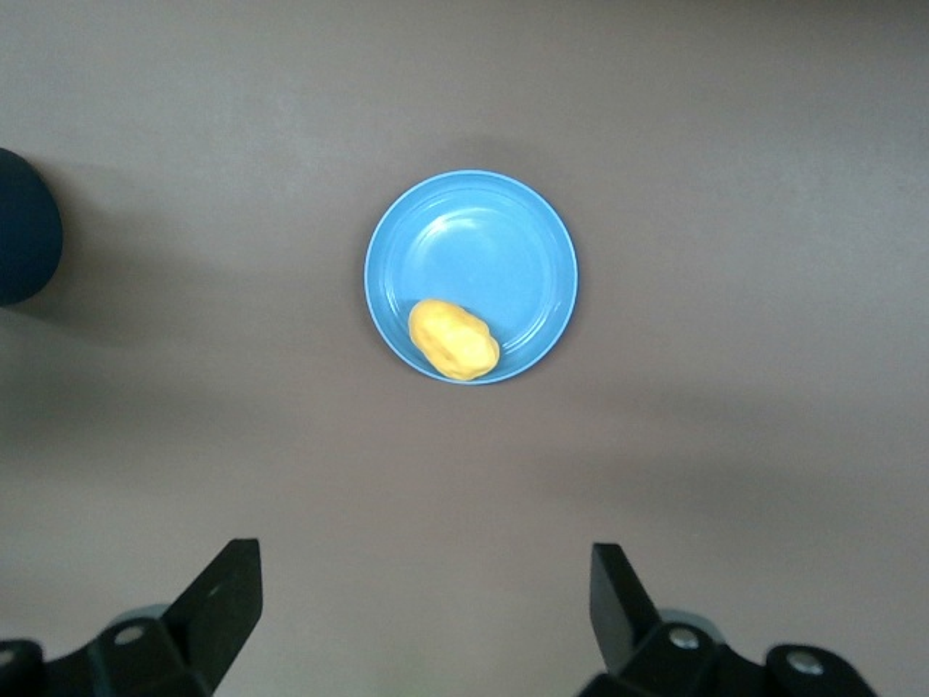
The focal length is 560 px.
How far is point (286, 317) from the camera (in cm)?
56.7
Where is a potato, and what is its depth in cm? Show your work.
Location: (453, 340)
Edge pixels: (418, 303), (486, 372)
Span in the image = sqrt((486 - 418)**2 + (372 - 303)**2) = 97 px
True span ~ 8.9 cm
Distance = focal length * true span / span in the image = 560 * 8.9 / 97 = 51.4 cm
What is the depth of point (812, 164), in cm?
51.4
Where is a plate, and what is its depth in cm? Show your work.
Location: (479, 240)
Edge pixels: (363, 278), (578, 278)
Span in the image = 578 - 363 = 215 px
True span ~ 20.2 cm
Distance = focal length * true span / span in the image = 560 * 20.2 / 215 = 52.6 cm
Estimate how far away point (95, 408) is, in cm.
59.5
